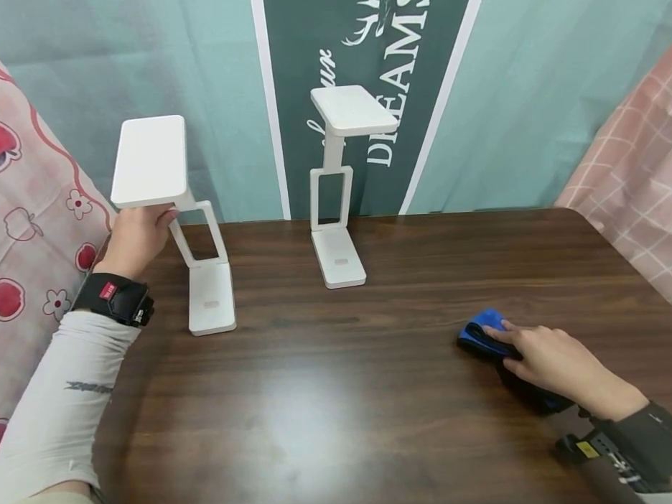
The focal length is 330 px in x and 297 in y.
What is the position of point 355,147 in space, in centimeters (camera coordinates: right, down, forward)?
(3.0, -19.0, 55.2)

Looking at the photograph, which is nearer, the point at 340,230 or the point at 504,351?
the point at 504,351

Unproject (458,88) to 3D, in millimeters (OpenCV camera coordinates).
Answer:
(182, -271, 525)

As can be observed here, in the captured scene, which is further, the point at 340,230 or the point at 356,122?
the point at 340,230

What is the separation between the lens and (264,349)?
19.51 inches

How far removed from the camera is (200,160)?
54.5 centimetres

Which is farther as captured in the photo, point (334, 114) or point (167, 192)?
point (334, 114)

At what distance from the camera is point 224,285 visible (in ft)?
1.808

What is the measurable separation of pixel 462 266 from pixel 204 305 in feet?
1.542

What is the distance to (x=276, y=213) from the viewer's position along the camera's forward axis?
69.3 centimetres

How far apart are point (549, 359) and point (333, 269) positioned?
324mm

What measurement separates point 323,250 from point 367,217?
16.5 centimetres

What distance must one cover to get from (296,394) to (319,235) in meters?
0.322

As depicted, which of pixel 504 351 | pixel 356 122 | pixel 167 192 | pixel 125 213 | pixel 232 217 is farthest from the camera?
pixel 232 217

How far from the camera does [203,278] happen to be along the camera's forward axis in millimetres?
552

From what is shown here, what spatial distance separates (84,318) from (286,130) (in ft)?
1.363

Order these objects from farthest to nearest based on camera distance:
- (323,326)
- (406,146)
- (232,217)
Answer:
1. (232,217)
2. (406,146)
3. (323,326)

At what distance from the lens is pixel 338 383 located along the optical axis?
47.2 cm

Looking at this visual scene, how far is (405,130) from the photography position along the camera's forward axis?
0.580 m

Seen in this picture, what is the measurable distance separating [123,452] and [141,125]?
447 millimetres

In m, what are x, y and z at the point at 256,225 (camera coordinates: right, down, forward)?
(-0.174, -0.065, 0.707)

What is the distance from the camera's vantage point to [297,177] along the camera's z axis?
2.022 feet

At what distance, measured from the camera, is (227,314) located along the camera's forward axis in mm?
516
